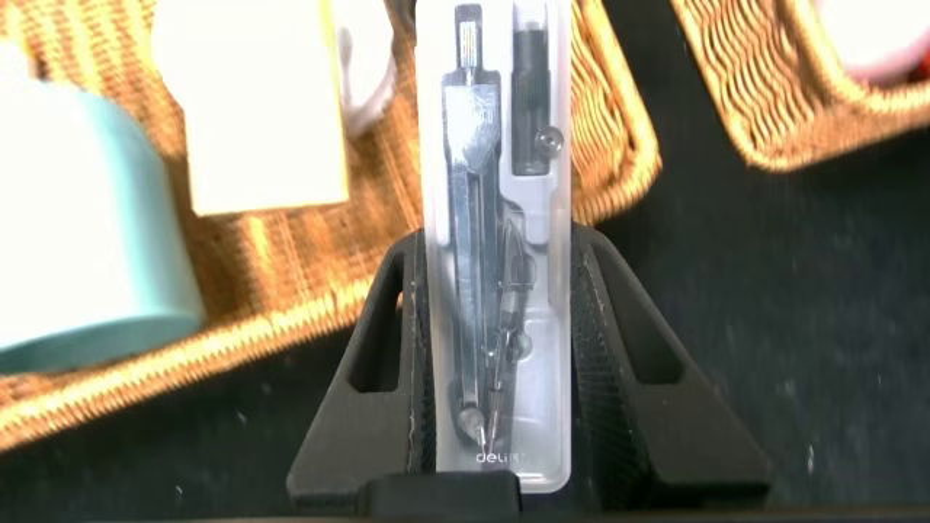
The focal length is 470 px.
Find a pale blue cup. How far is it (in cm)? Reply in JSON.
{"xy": [102, 302], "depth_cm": 15.5}
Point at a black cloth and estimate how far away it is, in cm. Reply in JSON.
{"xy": [779, 260], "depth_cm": 24.9}
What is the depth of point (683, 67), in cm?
26.5
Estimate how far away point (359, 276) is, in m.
0.230
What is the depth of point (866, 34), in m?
0.221
